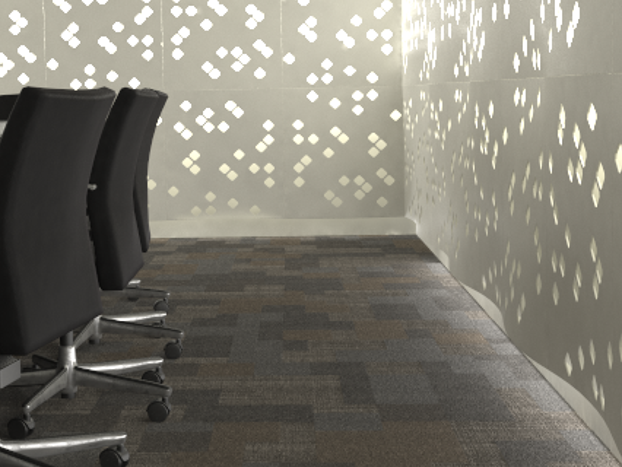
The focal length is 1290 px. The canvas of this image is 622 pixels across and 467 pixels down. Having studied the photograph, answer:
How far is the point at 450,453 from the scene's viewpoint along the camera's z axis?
2678 mm

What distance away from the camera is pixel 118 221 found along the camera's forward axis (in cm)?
287

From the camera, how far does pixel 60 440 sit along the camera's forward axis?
245 centimetres

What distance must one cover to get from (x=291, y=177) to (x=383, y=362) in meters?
3.01

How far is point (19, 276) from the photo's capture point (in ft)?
7.01

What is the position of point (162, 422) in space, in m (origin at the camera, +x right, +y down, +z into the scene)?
(-0.34, 0.43, 2.93)

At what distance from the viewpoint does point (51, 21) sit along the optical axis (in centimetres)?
638

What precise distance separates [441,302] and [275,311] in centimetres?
59

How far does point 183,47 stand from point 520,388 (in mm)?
3601

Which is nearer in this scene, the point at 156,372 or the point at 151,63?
the point at 156,372

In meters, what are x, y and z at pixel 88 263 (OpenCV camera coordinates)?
(-0.43, 0.06, 2.47)

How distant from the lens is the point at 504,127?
3473mm

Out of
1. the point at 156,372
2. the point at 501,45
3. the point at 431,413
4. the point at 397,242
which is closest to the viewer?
the point at 431,413

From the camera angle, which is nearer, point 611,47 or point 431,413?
point 611,47

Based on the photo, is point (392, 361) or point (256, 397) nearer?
point (256, 397)

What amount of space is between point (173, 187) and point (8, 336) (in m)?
4.52

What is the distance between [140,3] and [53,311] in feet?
14.2

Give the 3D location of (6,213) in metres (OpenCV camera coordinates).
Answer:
(-0.50, -0.03, 2.11)

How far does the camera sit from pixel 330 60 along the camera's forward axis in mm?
6438

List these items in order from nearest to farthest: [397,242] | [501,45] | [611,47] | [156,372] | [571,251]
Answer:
1. [611,47]
2. [571,251]
3. [156,372]
4. [501,45]
5. [397,242]

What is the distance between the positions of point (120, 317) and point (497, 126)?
1.21 metres

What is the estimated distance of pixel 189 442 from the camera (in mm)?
2756

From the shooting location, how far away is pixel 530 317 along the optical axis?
3087mm
